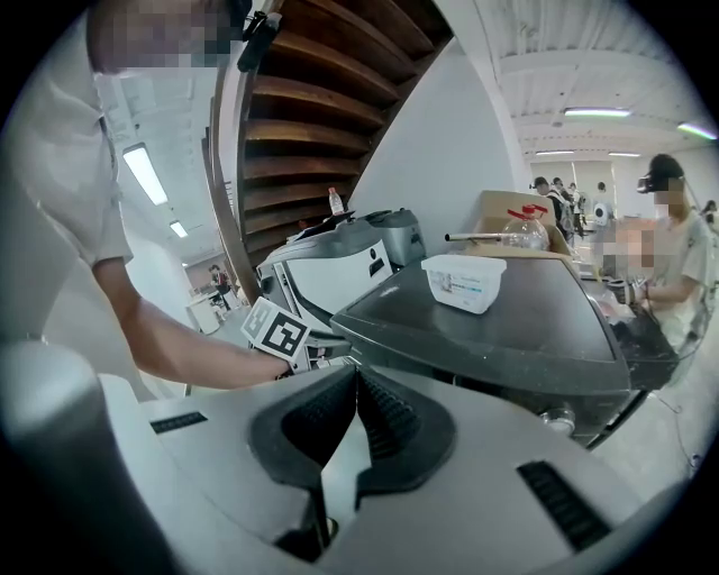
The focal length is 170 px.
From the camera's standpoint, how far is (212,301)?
3.699m

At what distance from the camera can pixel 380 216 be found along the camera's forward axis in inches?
49.57

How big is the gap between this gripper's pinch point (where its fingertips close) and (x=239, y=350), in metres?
0.198

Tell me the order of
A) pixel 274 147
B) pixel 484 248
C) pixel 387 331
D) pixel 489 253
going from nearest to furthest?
pixel 387 331, pixel 489 253, pixel 484 248, pixel 274 147

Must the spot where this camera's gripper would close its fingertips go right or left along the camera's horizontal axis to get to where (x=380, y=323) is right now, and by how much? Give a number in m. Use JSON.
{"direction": "right", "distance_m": 0.051}

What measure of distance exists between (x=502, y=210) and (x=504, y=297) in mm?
1184

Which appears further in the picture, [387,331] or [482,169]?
[482,169]

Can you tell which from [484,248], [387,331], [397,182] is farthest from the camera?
[397,182]

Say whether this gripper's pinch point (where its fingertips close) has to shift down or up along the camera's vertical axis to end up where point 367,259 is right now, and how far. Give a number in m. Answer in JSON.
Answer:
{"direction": "up", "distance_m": 0.164}

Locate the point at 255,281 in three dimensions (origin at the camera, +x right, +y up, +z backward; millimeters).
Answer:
(-998, 29, -1466)

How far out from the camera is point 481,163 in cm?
102.0

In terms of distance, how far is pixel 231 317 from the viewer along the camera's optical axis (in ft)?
11.977

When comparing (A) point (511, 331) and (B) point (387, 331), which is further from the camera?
(B) point (387, 331)

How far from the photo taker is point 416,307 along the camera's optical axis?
0.396 metres

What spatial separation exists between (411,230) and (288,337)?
129.3 centimetres

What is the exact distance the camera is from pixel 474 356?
0.215 meters

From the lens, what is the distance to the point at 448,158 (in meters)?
1.140

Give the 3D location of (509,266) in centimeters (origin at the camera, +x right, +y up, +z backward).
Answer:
(47.8, 5.7, -44.1)

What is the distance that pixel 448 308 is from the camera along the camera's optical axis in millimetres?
352

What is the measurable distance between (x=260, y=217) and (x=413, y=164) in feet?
4.927

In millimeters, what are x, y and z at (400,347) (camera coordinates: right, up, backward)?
(70, -111, -284)

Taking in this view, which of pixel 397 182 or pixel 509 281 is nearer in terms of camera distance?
pixel 509 281

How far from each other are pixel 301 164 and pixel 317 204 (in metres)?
0.637

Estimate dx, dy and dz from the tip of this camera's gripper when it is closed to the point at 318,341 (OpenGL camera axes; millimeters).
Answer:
(-67, -49, -180)

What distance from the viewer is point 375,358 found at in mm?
333

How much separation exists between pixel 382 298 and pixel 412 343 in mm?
214

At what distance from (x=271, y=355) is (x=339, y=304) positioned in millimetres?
487
